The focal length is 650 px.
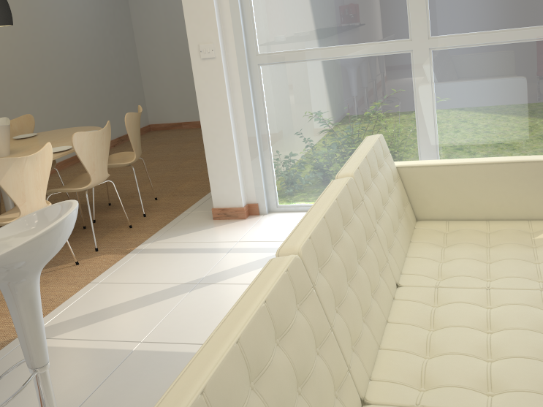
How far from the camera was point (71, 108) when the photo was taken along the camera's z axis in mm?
8182

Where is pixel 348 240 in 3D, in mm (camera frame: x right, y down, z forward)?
(270, 129, 2257)

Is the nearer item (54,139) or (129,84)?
(54,139)

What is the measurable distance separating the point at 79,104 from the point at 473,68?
18.1 ft

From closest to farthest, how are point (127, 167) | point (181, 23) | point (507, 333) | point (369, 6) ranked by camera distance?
point (507, 333) → point (369, 6) → point (127, 167) → point (181, 23)

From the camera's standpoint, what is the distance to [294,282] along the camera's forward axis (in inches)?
68.8

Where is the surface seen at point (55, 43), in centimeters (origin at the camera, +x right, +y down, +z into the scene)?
(-263, -195, 790)

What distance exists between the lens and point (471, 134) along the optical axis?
181 inches

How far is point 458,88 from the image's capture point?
14.8 ft

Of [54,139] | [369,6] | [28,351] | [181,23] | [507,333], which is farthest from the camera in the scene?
[181,23]

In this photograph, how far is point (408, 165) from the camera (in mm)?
3258

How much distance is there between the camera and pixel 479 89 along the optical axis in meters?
4.47

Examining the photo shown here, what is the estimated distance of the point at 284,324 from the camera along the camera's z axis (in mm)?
1626

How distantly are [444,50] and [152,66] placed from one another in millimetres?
6081

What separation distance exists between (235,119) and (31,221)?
9.03ft

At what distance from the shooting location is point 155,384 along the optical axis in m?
3.05

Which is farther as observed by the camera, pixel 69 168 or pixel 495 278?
pixel 69 168

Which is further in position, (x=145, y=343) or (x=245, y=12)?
(x=245, y=12)

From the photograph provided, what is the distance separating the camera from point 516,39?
14.0 ft

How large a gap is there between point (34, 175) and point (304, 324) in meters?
3.10

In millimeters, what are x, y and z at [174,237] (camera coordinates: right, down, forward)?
(-734, 257, 4983)

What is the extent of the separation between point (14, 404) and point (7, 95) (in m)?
4.90

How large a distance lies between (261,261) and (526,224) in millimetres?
1783
